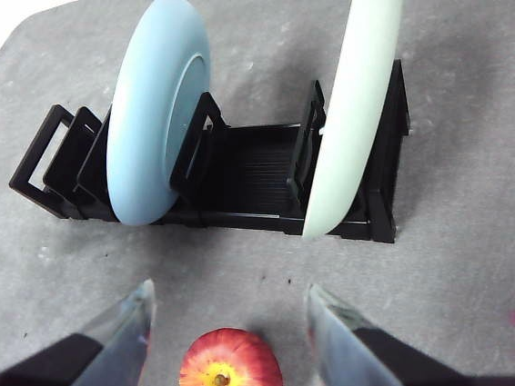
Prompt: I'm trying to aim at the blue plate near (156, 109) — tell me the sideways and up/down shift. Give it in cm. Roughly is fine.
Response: Left: 5 cm; up: 4 cm.

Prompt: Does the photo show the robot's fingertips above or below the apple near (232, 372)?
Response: Above.

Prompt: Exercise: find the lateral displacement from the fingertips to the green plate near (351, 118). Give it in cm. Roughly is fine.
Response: Right: 6 cm.

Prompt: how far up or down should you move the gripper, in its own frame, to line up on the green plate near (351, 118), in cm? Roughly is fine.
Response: Up: 4 cm.

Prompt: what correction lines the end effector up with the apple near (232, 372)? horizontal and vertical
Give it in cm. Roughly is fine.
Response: Right: 0 cm; down: 12 cm.

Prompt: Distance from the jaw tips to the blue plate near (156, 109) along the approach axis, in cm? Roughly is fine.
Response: Approx. 18 cm.

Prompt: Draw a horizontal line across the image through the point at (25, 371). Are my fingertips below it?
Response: No.

